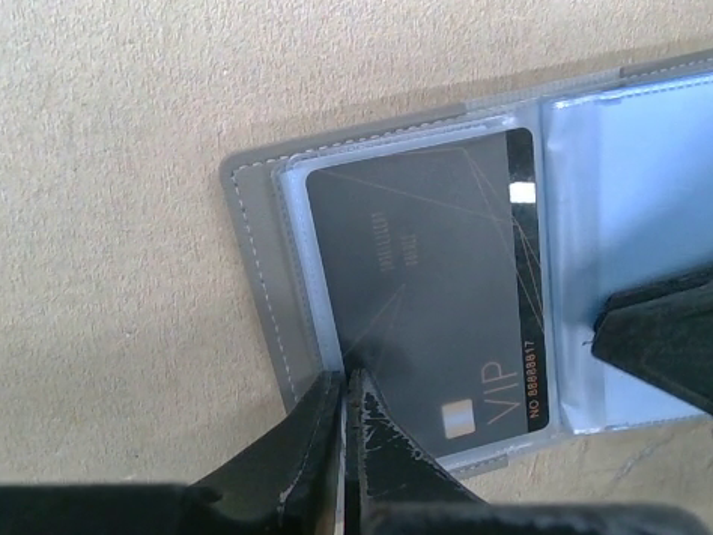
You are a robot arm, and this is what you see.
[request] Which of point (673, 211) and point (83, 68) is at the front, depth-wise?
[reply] Point (83, 68) is nearer.
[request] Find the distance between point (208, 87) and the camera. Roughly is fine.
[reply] I'd estimate 133 mm.
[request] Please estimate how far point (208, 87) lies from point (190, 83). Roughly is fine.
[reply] 4 mm or so.
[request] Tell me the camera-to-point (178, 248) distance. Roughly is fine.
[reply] That's 139 mm.
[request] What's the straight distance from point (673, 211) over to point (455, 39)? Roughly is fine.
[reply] The distance is about 71 mm.
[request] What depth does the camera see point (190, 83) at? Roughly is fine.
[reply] Roughly 132 mm from the viewpoint.
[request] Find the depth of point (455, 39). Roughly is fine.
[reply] Looks like 143 mm.
